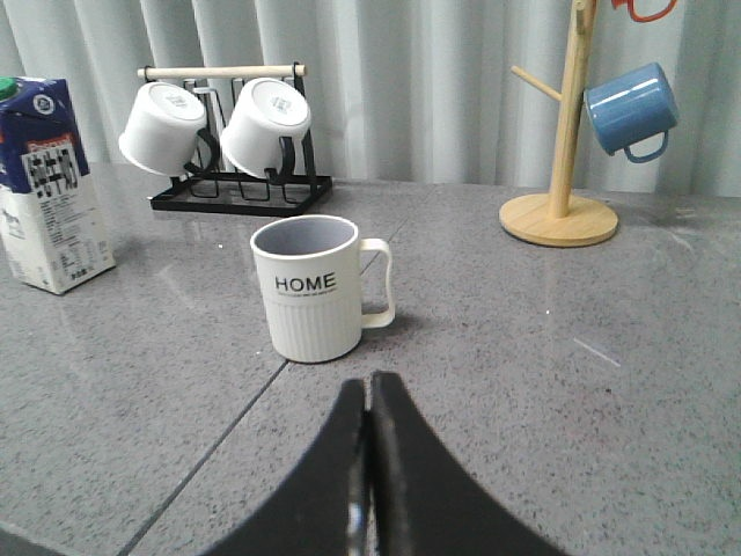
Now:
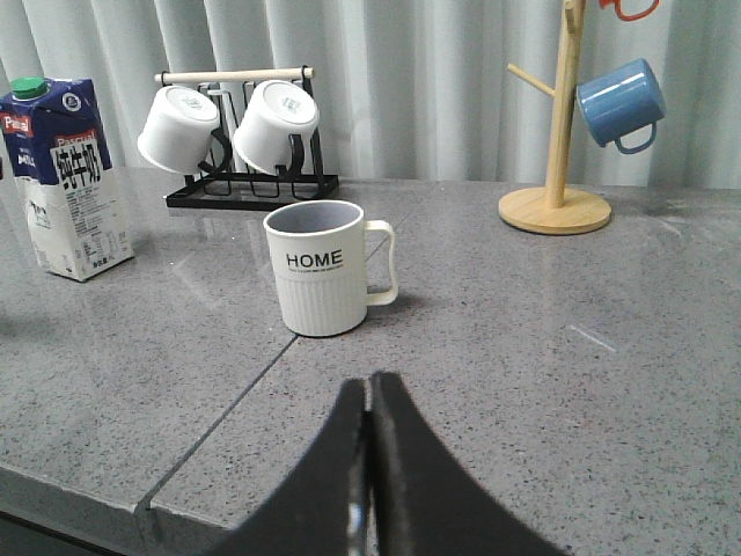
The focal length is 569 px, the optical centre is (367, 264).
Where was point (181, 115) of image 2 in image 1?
[165, 114]
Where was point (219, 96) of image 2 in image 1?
[206, 94]
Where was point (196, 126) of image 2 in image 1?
[181, 126]
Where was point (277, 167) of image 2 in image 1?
[267, 170]
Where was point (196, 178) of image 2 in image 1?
[182, 179]
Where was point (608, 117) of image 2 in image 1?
[618, 124]
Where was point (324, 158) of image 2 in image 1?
[317, 157]
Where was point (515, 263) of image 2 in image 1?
[518, 279]
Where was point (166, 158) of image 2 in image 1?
[149, 159]
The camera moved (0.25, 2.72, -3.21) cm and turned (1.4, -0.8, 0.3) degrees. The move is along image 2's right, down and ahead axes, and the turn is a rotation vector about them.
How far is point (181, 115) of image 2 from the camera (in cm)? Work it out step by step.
In image 1: (165, 114)
Lens distortion: small
With the camera's turn undone = (165, 114) rotated by (-1.4, 0.8, -0.3) degrees = (174, 130)
Parallax in y = 130 - 115 = 15 px
Pixels from centre = 130 - 264 = -134 px
Depth = (focal length · move down - pixels from centre · move ahead) / parallax = (569 · 2.72 - (-134) · (-3.21)) / 15 = (1547.68 - 430.14) / 15 = 1117.54 / 15 = 74.5 cm
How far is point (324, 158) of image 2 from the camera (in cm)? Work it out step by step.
In image 1: (317, 157)
Lens distortion: small
With the camera's turn undone = (317, 157) rotated by (-1.4, 0.8, -0.3) degrees = (325, 172)
Parallax in y = 172 - 158 = 14 px
Pixels from centre = 172 - 264 = -92 px
Depth = (focal length · move down - pixels from centre · move ahead) / parallax = (569 · 2.72 - (-92) · (-3.21)) / 14 = (1547.68 - 295.32) / 14 = 1252.36 / 14 = 89.5 cm
